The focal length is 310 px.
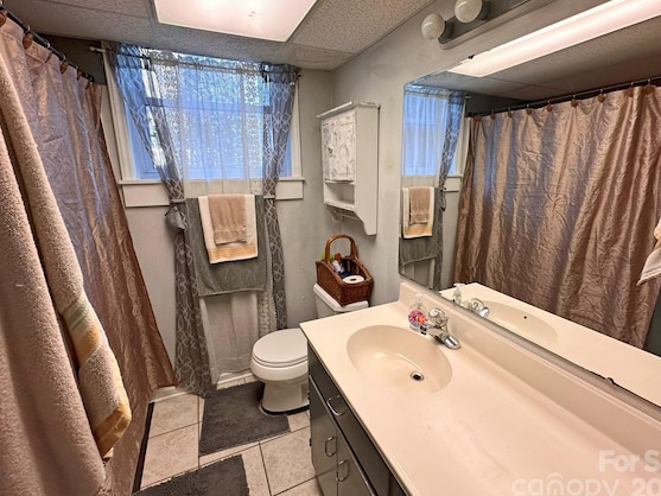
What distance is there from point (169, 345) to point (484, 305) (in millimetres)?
1958

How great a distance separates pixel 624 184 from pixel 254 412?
211 centimetres

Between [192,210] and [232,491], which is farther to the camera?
[192,210]

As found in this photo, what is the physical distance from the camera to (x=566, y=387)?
2.67 feet

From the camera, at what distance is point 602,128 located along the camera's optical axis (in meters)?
0.76

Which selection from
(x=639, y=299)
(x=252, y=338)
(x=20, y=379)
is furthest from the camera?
(x=252, y=338)

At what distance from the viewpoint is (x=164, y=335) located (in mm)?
2079

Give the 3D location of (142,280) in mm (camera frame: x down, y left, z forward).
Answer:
(192, 1121, 1893)

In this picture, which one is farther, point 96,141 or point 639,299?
point 96,141

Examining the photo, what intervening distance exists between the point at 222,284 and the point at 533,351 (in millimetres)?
1723

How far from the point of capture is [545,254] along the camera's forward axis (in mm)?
933

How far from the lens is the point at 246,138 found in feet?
6.29

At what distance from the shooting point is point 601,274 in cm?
80

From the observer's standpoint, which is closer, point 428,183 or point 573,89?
point 573,89

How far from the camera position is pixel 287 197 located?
2.14m

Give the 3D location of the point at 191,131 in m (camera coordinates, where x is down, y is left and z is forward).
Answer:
(-0.69, 0.82, 1.81)

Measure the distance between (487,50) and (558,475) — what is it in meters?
1.20

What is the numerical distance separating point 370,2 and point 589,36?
2.57 feet

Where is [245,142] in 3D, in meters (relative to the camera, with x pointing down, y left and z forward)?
(-0.67, 0.53, 1.92)

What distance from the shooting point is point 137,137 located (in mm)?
1816

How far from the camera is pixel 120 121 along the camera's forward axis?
175 centimetres

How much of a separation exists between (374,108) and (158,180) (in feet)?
4.36

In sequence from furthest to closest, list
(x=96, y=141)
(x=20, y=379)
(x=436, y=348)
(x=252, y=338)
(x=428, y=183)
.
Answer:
(x=252, y=338), (x=96, y=141), (x=428, y=183), (x=436, y=348), (x=20, y=379)
